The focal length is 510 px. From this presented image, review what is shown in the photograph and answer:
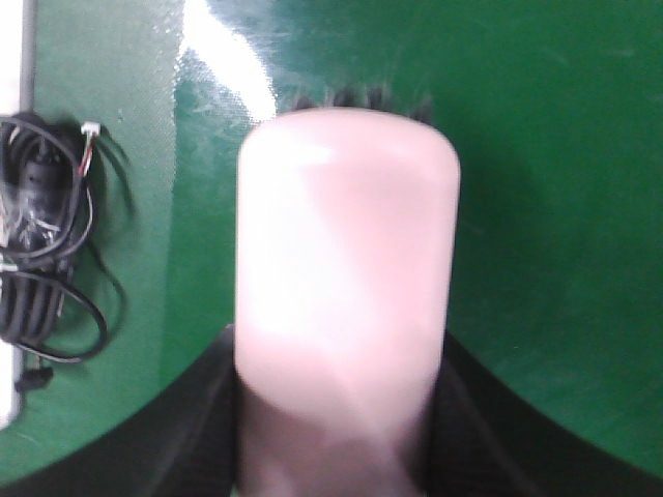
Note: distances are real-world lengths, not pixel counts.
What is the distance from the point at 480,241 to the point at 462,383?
138mm

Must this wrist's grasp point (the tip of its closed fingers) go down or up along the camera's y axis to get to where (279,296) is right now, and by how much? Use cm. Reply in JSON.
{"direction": "up", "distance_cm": 1.9}

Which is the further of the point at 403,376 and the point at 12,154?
the point at 12,154

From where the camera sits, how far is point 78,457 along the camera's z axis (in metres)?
0.067

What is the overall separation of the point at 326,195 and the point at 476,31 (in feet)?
0.470

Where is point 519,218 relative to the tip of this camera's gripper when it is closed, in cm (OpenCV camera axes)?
(7.8, -3.6, 9.4)

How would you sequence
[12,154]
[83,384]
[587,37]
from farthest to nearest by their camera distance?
[83,384], [12,154], [587,37]

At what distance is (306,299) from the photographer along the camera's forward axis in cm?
9.0

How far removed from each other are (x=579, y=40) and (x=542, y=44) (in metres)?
0.013

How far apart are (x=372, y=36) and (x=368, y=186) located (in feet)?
0.444

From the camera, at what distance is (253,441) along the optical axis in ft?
0.331

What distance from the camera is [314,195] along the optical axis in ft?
0.282

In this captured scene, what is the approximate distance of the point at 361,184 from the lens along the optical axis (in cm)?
8.6

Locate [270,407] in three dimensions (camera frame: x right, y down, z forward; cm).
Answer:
(-1.2, 3.3, 9.7)

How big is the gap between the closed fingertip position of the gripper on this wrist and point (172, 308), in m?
0.146

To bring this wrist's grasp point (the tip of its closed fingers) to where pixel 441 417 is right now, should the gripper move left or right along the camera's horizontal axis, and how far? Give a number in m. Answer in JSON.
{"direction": "right", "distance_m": 0.019}

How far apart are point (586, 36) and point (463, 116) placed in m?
0.052

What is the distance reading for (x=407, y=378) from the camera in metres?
0.095

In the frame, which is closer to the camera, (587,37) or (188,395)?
(188,395)

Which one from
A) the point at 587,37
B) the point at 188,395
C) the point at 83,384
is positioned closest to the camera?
the point at 188,395

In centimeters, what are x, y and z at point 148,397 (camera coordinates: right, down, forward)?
(-9.3, 8.3, 26.1)

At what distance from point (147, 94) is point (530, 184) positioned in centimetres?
16.4

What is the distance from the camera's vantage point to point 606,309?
0.725ft

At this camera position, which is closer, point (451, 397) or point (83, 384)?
point (451, 397)

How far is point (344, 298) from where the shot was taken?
0.089 m

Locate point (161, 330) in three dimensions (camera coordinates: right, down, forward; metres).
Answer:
(-0.083, 0.048, 0.249)

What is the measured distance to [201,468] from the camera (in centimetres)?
7.1
